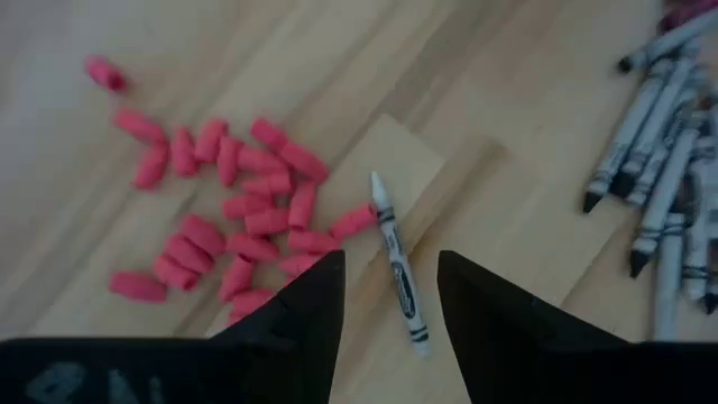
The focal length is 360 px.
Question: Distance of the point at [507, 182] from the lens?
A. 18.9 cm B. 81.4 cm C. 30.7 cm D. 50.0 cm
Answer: A. 18.9 cm

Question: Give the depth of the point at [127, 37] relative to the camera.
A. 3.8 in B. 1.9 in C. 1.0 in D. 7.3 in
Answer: D. 7.3 in

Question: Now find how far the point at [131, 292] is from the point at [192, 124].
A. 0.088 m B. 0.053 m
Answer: A. 0.088 m

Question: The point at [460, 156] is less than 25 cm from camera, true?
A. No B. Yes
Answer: B. Yes

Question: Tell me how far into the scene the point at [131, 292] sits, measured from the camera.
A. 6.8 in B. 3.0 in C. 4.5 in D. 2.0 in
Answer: A. 6.8 in

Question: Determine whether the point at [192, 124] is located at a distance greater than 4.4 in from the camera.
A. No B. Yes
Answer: B. Yes

